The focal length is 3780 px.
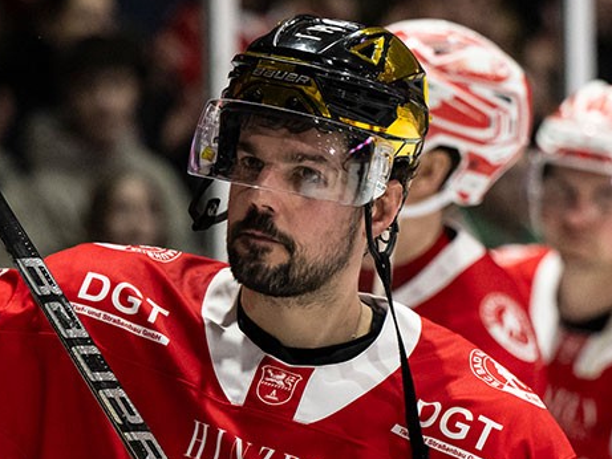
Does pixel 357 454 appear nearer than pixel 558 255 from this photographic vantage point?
Yes

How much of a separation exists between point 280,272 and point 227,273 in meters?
0.25

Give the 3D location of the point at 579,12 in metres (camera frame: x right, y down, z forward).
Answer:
(0.82, -0.65, 11.36)

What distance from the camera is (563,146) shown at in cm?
723

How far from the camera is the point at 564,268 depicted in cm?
724

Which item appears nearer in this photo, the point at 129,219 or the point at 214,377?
the point at 214,377

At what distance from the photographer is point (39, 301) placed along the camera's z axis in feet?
12.7

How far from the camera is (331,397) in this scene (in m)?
4.11

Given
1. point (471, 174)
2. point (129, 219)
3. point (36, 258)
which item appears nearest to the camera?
point (36, 258)

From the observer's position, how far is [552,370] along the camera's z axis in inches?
281

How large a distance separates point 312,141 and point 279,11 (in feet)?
21.1

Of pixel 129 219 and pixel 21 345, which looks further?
pixel 129 219

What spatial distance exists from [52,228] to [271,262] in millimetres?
5832

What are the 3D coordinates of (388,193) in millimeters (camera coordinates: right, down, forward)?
(95, -42, 4375)

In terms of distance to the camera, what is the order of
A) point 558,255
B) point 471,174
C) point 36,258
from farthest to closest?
point 558,255
point 471,174
point 36,258

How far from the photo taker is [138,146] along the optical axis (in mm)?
10181

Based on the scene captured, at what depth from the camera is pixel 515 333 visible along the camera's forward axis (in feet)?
17.6

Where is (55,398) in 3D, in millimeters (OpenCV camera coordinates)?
(-270, 182, 4063)

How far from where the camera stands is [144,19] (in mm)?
10258

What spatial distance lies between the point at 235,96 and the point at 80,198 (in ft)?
19.2

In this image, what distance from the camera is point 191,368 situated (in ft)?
13.6

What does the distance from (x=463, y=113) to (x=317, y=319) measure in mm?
1441

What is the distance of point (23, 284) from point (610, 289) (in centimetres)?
313
